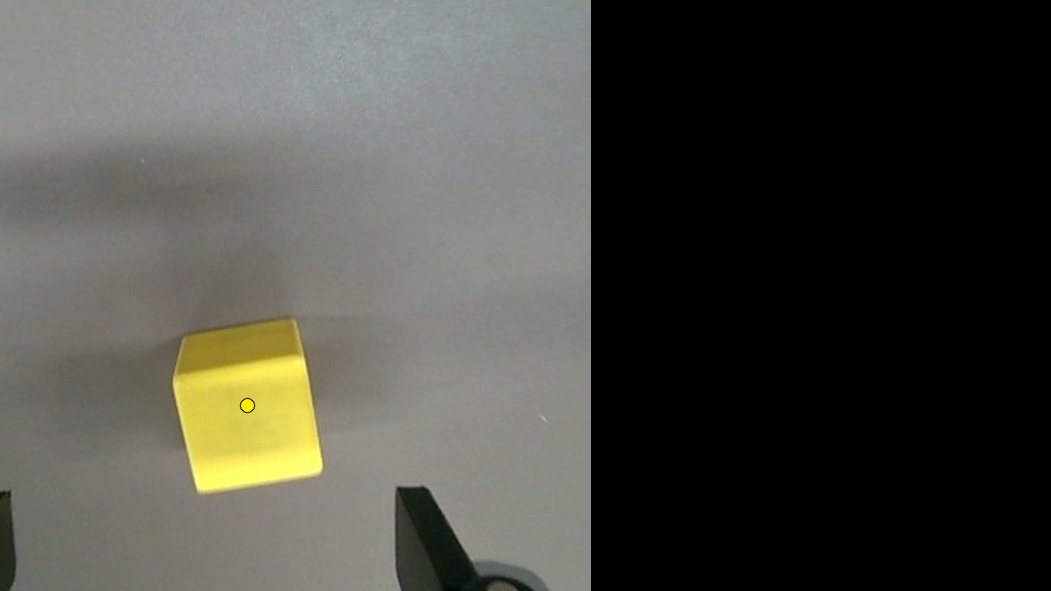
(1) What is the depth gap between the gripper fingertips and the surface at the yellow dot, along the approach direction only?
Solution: Along where the gripper points, the separation between its tips and the surface at the yellow dot is 3.2 in.
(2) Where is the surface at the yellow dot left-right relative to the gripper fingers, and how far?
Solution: The left/right gap between the gripper fingers and the surface at the yellow dot measures 0.5 in right.
